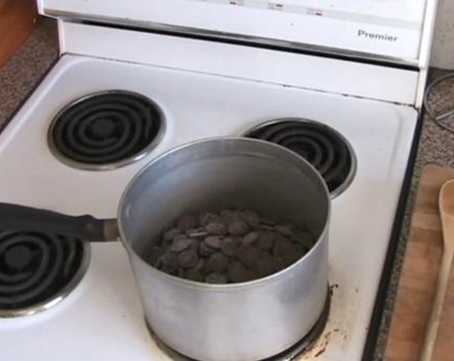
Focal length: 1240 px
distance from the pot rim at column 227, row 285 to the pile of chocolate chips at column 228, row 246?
14.5 centimetres
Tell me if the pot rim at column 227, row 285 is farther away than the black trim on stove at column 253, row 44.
no
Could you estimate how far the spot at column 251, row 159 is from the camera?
146.0 centimetres
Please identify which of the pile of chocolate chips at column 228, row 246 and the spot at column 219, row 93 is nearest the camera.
the pile of chocolate chips at column 228, row 246
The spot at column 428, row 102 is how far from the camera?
172.0 centimetres
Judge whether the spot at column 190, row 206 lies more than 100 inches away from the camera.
no
